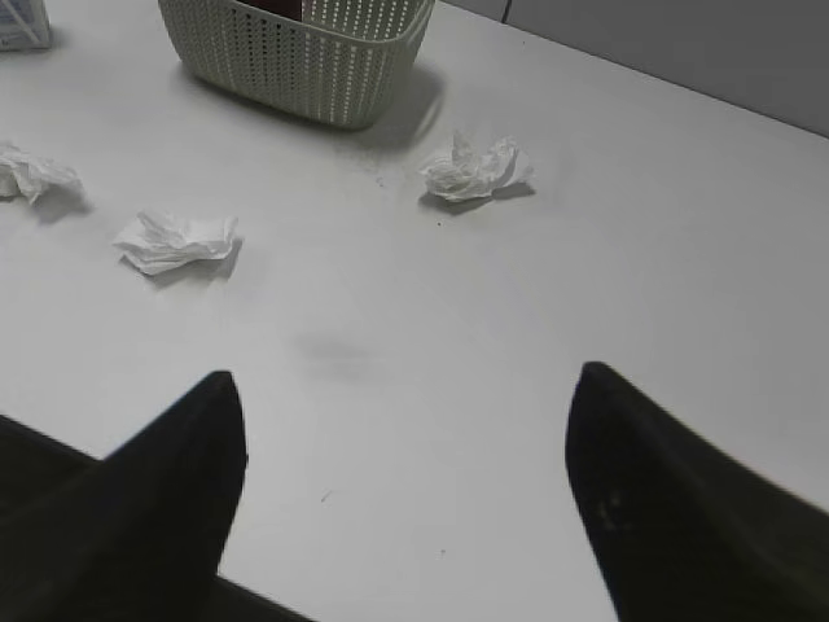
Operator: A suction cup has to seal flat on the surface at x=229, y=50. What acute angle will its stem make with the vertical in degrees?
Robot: 82
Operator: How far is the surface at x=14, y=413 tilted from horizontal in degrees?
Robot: 0
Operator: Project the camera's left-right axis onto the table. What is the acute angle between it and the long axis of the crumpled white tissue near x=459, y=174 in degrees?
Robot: 30
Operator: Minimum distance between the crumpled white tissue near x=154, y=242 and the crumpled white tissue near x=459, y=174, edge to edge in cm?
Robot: 13.6
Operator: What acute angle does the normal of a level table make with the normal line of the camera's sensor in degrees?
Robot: 36
